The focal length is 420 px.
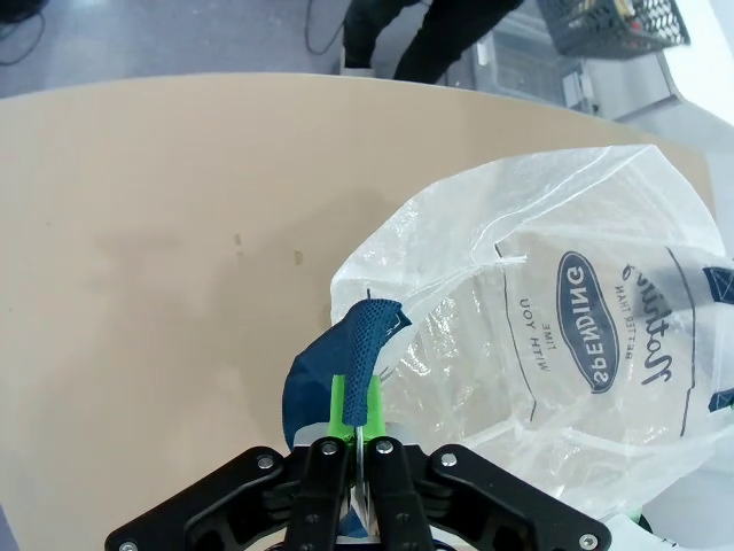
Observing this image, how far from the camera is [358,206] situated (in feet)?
1.29

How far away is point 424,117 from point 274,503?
0.40 metres

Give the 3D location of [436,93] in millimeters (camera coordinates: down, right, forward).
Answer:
(-201, 75, 412)

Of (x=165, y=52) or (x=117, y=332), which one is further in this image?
(x=165, y=52)

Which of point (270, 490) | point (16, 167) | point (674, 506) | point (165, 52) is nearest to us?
point (270, 490)

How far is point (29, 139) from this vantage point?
0.973ft

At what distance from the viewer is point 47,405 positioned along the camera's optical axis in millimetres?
306

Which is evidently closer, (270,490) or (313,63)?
(270,490)

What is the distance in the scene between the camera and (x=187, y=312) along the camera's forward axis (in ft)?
1.15

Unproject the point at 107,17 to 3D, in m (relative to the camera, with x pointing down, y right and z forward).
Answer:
(-0.875, -0.862, 0.993)

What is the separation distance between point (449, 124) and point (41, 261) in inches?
17.04

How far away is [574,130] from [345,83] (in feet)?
0.98

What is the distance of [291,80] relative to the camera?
37.1 cm

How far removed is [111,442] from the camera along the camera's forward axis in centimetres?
32.7

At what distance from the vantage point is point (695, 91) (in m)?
0.58

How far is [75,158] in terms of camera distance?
314 millimetres

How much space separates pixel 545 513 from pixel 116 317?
14.48 inches

